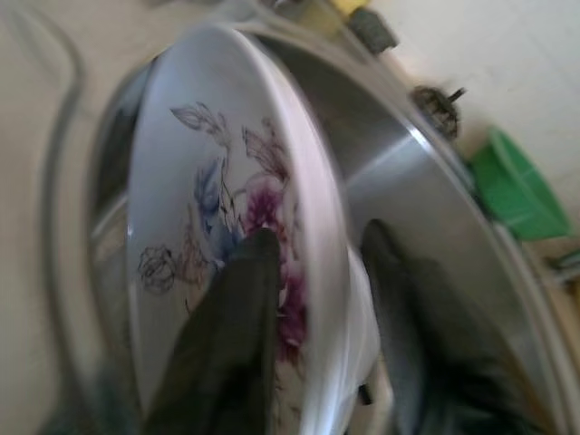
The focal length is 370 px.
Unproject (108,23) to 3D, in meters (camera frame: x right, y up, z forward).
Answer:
(-0.081, 0.086, 0.165)

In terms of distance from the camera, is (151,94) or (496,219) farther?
(496,219)

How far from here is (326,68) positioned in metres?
0.321

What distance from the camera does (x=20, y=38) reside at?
13.1 cm

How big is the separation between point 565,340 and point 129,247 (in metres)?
0.373

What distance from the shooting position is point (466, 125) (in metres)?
0.447

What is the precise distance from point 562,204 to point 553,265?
9.5 cm

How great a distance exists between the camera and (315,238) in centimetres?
8.5

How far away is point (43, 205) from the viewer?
0.110 meters

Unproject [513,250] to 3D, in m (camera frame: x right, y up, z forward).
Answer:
(0.228, -0.038, 0.371)

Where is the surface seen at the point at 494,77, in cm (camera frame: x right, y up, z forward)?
(23.1, 15.2, 41.0)

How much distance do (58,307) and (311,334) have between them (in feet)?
0.235

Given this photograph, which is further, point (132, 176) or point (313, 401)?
point (132, 176)

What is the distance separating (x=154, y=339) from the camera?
0.599 ft

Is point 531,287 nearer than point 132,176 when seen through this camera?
No

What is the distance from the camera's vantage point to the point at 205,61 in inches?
5.66

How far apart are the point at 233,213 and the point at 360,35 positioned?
12.39 inches

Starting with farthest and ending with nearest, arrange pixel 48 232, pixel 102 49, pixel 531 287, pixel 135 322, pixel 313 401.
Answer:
pixel 531 287
pixel 135 322
pixel 102 49
pixel 48 232
pixel 313 401

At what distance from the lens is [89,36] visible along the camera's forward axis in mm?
153

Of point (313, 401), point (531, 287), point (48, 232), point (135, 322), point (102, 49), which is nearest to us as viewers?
point (313, 401)

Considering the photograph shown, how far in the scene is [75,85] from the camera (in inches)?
5.37

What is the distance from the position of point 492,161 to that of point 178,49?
1.109 feet

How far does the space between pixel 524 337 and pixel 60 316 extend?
0.353 metres
